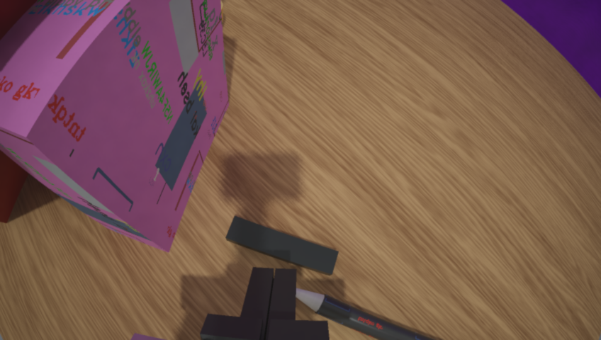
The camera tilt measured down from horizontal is 64°.
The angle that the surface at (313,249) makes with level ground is 0°.
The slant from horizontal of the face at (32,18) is 0°.
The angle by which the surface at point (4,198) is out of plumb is 34°.
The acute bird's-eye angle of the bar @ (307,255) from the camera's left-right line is 18°.
